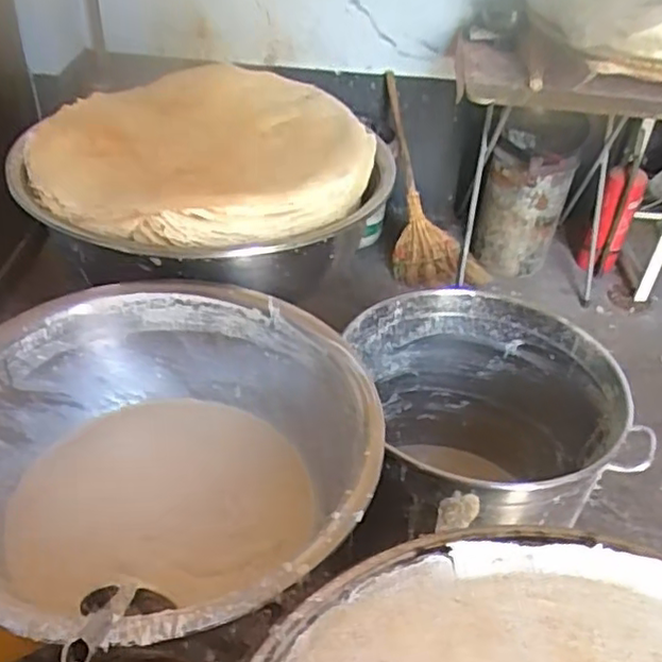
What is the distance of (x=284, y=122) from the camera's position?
1.31 m

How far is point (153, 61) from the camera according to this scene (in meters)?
2.69

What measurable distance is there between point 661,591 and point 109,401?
805 mm

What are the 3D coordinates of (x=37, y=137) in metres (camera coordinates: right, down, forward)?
(-0.525, -0.342, 1.258)

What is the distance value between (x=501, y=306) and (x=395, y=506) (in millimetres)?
532

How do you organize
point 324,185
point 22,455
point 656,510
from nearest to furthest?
point 22,455 → point 324,185 → point 656,510

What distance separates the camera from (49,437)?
1.00 metres

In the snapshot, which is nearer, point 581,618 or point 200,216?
point 581,618

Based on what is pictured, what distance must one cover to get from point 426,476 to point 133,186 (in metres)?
0.71

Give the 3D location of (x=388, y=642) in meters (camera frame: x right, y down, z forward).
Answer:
(0.050, 0.272, 0.571)

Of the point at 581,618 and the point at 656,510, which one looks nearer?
the point at 581,618

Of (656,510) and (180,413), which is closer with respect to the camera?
(180,413)

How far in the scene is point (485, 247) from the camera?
93.13 inches

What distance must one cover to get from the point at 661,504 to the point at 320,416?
1.12m

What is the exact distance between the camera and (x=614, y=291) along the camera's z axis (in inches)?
95.44

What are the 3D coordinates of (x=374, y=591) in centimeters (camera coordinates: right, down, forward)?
(4.1, 24.3, 61.6)

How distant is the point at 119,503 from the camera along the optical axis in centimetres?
95.1

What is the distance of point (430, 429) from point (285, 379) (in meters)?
0.69

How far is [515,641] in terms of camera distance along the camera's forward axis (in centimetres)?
57.7

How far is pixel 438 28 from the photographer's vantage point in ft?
8.95

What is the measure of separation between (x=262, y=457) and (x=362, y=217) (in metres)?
0.43

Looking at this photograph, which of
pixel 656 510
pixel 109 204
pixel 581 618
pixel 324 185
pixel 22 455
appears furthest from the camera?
pixel 656 510

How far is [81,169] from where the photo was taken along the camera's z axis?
4.018 ft
